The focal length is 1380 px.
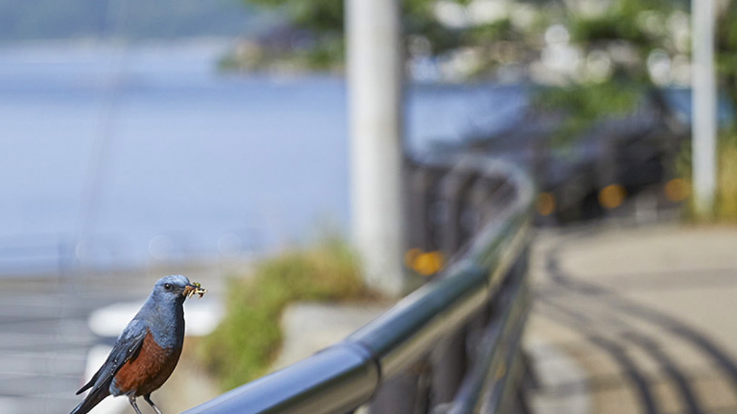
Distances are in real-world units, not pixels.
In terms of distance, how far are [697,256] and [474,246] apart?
29.1 feet

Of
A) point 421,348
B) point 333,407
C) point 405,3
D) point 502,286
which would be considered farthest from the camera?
point 405,3

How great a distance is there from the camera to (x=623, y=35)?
61.8ft

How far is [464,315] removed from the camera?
3625 millimetres

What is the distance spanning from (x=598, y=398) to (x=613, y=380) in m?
0.47

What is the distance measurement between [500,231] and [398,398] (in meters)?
1.88

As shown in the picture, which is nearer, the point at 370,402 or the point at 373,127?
the point at 370,402

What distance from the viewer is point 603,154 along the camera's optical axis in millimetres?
24478

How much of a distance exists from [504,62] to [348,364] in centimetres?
2002

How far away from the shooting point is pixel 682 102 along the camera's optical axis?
1931 centimetres

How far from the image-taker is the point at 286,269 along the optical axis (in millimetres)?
8803

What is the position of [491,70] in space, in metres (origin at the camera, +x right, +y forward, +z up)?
(2.00, 22.45, 2.23)

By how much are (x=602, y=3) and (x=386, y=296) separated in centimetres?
1475

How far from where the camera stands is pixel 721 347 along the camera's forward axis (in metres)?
8.36

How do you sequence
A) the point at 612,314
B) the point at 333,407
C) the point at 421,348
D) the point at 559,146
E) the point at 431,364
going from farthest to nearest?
the point at 559,146
the point at 612,314
the point at 431,364
the point at 421,348
the point at 333,407

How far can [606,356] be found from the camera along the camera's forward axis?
824 cm

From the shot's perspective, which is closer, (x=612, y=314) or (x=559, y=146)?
(x=612, y=314)

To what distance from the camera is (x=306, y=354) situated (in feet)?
23.3

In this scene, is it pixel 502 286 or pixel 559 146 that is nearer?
pixel 502 286

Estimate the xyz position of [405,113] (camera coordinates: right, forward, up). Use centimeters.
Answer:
(23, 865, 59)

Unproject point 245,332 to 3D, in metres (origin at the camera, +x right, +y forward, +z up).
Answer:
(-0.73, 8.38, -0.75)

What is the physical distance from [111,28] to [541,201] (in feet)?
54.4

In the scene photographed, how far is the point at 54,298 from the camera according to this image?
42.2m
